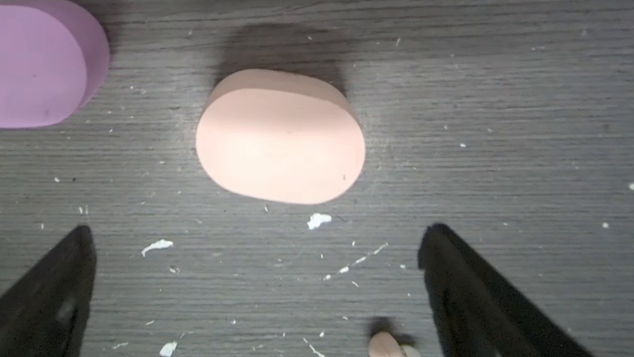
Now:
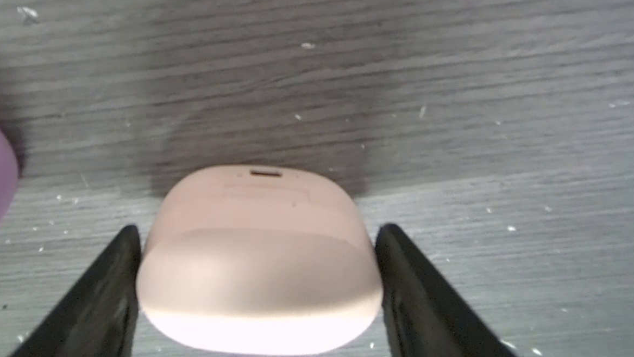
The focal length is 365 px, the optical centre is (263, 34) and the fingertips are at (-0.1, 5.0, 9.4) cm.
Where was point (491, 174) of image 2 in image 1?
[447, 97]
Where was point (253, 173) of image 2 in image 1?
[279, 73]
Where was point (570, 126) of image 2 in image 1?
[503, 62]
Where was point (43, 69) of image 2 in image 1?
out of view
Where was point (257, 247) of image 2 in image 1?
[283, 108]
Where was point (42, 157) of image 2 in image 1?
[125, 53]
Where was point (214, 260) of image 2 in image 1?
[252, 117]
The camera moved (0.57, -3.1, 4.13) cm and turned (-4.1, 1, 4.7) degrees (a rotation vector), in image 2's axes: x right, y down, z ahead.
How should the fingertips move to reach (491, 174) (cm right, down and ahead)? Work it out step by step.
In image 1: (447, 97)
Lens distortion: small
Without the rotation = (447, 97) rotated by (4.1, -1, -4.7) degrees = (441, 55)
Parallax in y = 55 - 174 = -119 px
Pixels from centre = 55 - 34 = 21 px
Depth = (focal length * move down - pixels from centre * move ahead) / parallax = (365 * (-3.1) - 21 * 4.13) / (-119) = (-1131.5 - 86.73) / (-119) = -1218.23 / (-119) = 10.2 cm
Right of the camera ≈ 6.4 cm
Down from the camera ≈ 3.7 cm
Offset = (right, down, depth) - fingertips = (6.4, 3.7, 10.2) - (-0.1, 5.0, 9.4) = (6.5, -1.3, 0.8) cm
Between the fingers? no
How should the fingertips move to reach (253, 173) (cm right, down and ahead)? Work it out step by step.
In image 1: (279, 73)
Lens distortion: small
Without the rotation = (279, 73) rotated by (4.1, -1, -4.7) degrees = (275, 46)
Parallax in y = 46 - 173 = -127 px
Pixels from centre = 46 - 34 = 12 px
Depth = (focal length * move down - pixels from centre * move ahead) / parallax = (365 * (-3.1) - 12 * 4.13) / (-127) = (-1131.5 - 49.56) / (-127) = -1181.06 / (-127) = 9.3 cm
Right of the camera ≈ -0.2 cm
Down from the camera ≈ 3.3 cm
Offset = (right, down, depth) - fingertips = (-0.2, 3.3, 9.3) - (-0.1, 5.0, 9.4) = (-0.1, -1.7, -0.1) cm
Between the fingers? maybe
